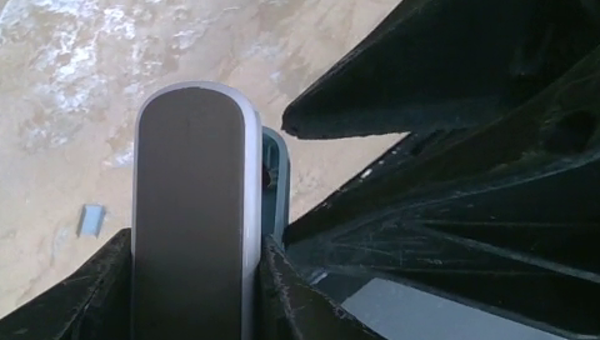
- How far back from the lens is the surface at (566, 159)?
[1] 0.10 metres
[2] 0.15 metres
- 1
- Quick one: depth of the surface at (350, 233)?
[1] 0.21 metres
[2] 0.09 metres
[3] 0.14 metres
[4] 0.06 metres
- 3
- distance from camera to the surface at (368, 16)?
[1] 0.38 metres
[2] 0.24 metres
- 1
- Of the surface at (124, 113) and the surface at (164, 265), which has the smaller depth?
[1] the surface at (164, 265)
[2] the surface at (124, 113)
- 1
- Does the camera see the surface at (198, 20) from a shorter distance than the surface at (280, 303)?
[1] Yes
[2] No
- 2
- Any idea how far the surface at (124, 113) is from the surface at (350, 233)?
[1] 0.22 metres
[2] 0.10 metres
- 1
